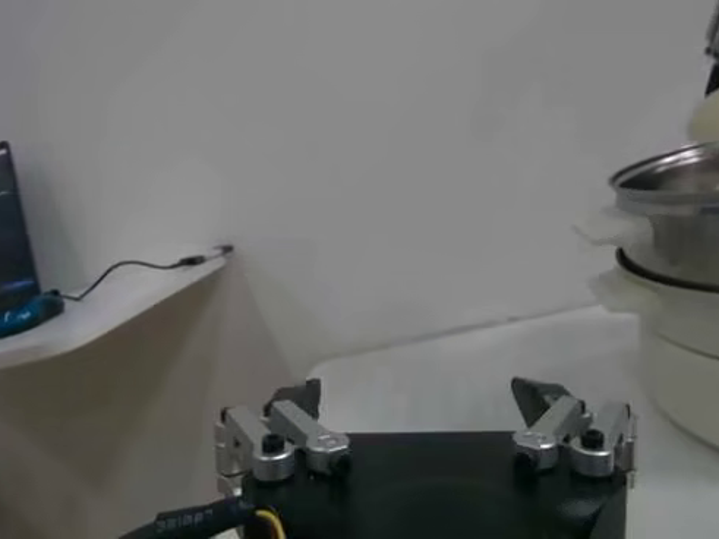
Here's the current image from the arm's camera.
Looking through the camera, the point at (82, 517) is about 98.4 cm away.
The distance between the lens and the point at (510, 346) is 65.2 cm.
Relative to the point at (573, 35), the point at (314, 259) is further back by 14.4 cm.
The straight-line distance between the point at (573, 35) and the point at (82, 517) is 121.6 cm.
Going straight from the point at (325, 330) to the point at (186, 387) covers 28.2 cm.
